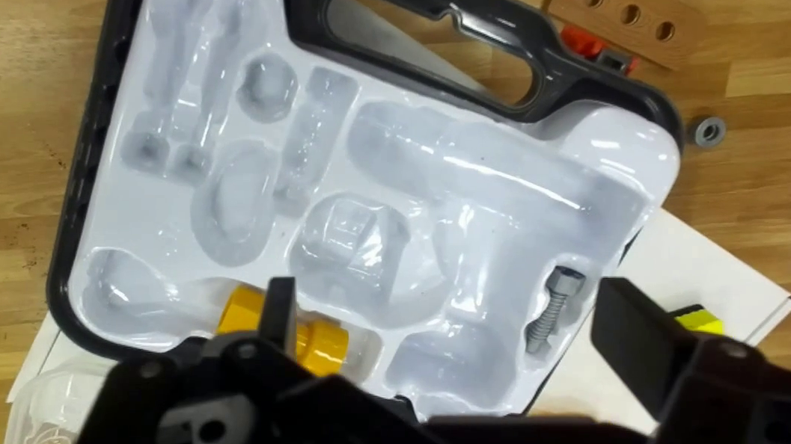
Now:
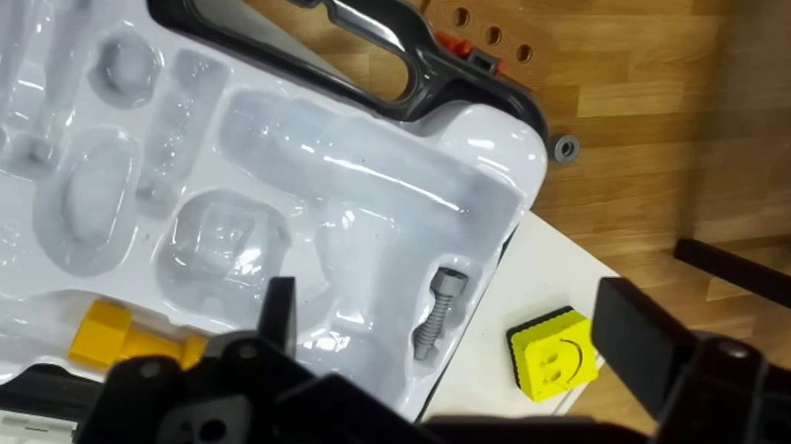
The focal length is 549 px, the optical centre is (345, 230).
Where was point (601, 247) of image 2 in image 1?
[746, 236]
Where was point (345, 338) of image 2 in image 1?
[458, 326]
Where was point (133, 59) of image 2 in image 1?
[274, 77]
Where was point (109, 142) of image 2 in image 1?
[252, 150]
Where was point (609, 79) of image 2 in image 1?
[767, 54]
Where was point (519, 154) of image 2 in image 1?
[648, 154]
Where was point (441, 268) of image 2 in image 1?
[558, 267]
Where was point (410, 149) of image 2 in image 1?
[531, 150]
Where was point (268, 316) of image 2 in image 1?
on the gripper
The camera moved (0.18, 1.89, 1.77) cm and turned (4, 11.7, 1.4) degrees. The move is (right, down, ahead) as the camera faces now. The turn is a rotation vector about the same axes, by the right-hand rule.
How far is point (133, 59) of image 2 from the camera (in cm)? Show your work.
Same point in image 1: (274, 77)
Lens distortion: small
With the camera's turn undone = (274, 77) rotated by (-4, -11.7, -1.4) degrees = (154, 114)
Shift in y = 114 - 59 = 55 px
Pixels from centre = 114 - 230 = -116 px
Depth = (focal length × move down - pixels from centre × move ahead) / shift = (549 × 1.89 - (-116) × 1.77) / 55 = (1037.61 - (-205.32)) / 55 = 1242.93 / 55 = 22.6 cm
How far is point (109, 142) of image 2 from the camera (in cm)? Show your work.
Same point in image 1: (252, 150)
Lens distortion: small
With the camera's turn undone = (252, 150) rotated by (-4, -11.7, -1.4) degrees = (130, 189)
Shift in y = 189 - 142 = 47 px
Pixels from centre = 189 - 230 = -41 px
Depth = (focal length × move down - pixels from centre × move ahead) / shift = (549 × 1.89 - (-41) × 1.77) / 47 = (1037.61 - (-72.57)) / 47 = 1110.18 / 47 = 23.6 cm
